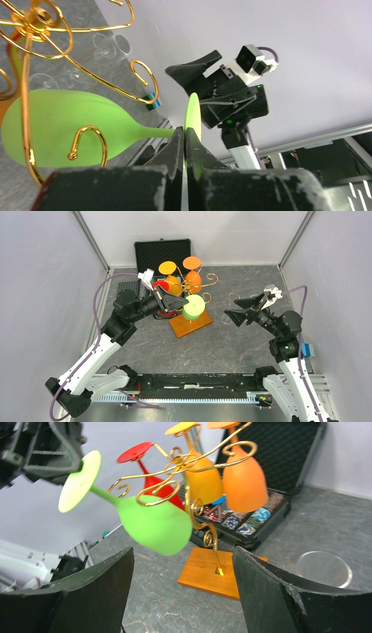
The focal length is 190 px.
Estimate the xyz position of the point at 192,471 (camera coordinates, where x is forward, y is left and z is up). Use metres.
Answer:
(0.366, -0.015, 0.110)

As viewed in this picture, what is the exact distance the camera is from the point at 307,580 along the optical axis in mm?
83

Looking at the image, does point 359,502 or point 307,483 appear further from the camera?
point 307,483

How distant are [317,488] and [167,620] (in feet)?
1.965

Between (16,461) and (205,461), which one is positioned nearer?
(16,461)

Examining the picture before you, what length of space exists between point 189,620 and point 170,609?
6.1 centimetres

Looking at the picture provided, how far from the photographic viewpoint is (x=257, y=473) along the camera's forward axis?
1.117 ft

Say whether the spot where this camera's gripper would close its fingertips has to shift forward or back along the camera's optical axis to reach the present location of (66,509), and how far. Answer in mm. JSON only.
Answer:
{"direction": "forward", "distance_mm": 43}

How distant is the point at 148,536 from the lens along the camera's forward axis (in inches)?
10.54

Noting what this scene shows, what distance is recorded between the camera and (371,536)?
0.439 meters

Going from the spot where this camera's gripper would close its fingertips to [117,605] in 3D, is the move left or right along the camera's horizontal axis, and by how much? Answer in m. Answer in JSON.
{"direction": "left", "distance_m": 0.038}

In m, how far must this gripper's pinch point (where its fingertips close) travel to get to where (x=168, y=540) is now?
0.133

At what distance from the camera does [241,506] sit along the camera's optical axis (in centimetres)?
36.6

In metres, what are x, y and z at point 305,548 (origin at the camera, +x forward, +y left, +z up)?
(0.472, -0.301, -0.051)

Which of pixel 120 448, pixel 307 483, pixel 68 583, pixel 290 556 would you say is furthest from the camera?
pixel 120 448

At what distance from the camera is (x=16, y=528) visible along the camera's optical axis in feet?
2.274

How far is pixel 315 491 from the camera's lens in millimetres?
593

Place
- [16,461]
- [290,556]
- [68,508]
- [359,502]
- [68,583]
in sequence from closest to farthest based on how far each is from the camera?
[68,583] < [68,508] < [16,461] < [290,556] < [359,502]

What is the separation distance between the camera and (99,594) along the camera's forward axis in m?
0.087

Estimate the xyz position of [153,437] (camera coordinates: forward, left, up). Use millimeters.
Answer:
(842, 144, 403)

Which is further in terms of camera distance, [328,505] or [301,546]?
[328,505]

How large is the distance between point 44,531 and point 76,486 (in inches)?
27.63

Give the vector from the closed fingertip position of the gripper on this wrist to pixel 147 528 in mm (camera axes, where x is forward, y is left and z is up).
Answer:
(117, 50, 17)

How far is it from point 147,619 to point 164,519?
329 millimetres

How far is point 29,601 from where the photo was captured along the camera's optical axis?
49mm

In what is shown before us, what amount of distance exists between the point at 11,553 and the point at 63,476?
1.202 ft

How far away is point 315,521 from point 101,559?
72.0 cm
